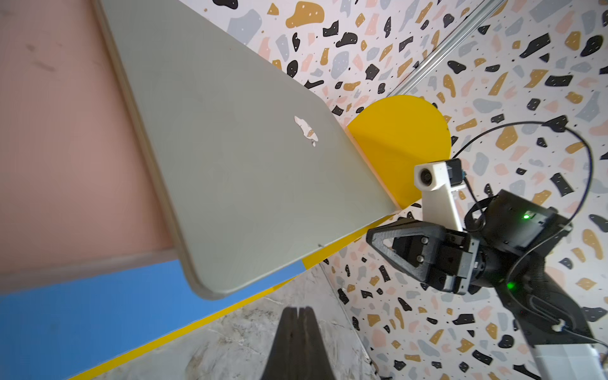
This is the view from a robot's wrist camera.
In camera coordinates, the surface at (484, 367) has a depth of 59.4 cm.
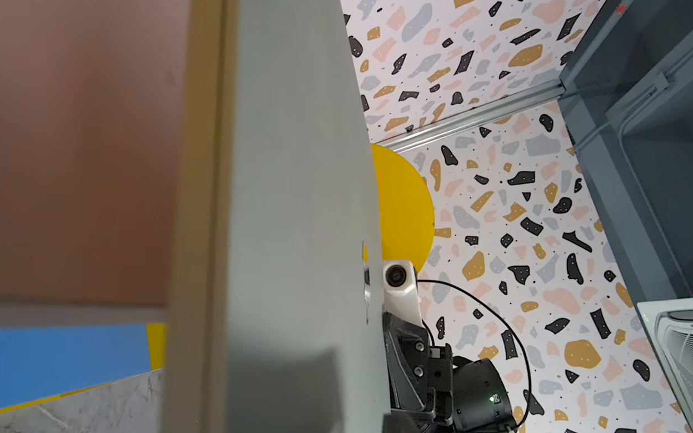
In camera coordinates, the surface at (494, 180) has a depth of 81.4 cm.
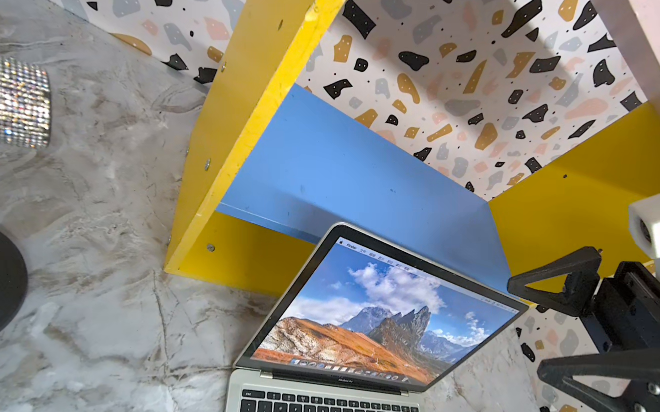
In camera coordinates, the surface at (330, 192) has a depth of 37.0 cm.
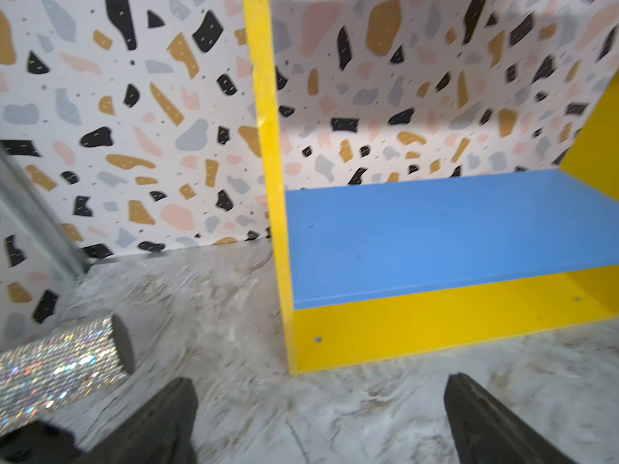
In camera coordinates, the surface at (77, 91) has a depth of 37.6 cm.
